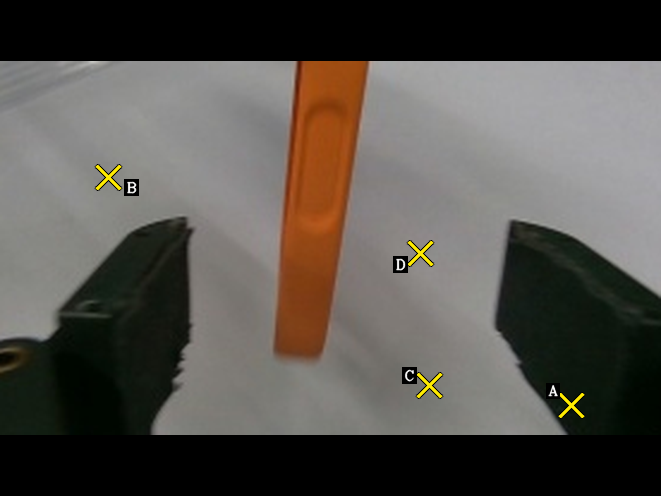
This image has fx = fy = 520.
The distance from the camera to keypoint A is 8.3 cm.
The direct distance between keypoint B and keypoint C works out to 16.5 cm.
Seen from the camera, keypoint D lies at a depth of 21.5 cm.
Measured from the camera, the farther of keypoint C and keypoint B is keypoint B.
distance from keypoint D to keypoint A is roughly 13.3 cm
